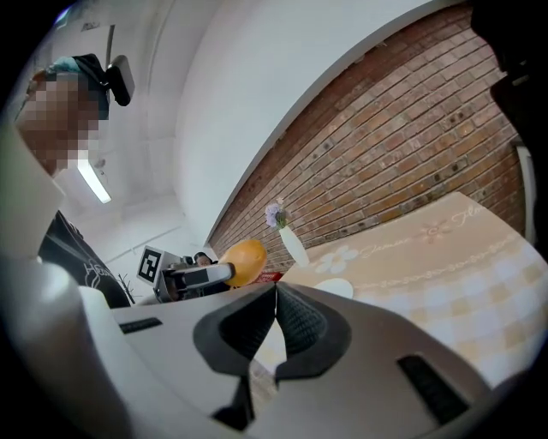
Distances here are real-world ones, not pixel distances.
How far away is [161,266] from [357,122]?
849mm

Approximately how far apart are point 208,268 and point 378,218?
765 mm

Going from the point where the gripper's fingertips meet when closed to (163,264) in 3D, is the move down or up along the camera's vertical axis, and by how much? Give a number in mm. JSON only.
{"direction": "down", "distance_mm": 22}

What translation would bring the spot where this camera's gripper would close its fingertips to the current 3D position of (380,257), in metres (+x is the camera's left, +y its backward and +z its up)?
(-0.321, -0.209, -0.061)

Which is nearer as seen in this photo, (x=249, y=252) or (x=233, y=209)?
(x=249, y=252)

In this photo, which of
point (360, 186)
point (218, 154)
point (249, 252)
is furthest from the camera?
point (218, 154)

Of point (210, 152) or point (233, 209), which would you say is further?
point (233, 209)

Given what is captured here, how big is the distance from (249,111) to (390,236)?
968mm

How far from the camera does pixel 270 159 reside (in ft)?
2.907

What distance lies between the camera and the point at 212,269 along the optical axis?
0.576 feet

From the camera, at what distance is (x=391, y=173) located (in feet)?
1.522

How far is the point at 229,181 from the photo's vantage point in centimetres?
107.2

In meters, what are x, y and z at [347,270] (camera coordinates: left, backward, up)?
(-0.233, -0.372, -0.165)

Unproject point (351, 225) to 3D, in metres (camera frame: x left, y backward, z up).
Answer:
(-0.444, -0.691, -0.032)

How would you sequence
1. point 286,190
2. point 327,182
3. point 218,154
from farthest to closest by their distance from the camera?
point 218,154 → point 286,190 → point 327,182

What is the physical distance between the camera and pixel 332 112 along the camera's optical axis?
20.34 inches

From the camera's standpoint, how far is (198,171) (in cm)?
143.4

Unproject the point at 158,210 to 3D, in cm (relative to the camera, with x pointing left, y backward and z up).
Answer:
(284.3, -252.0, 22.2)

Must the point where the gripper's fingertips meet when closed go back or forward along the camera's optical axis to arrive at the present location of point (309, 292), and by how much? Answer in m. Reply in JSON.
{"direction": "back", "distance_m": 0.021}

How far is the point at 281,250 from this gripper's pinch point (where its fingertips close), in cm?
112.0

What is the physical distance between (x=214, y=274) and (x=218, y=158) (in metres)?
1.151

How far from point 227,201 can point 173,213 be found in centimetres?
250.5

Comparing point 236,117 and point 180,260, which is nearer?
point 180,260

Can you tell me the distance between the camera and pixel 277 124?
596 millimetres

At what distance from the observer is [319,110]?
546mm

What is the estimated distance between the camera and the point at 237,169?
0.937 m

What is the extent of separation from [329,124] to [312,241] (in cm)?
75.2
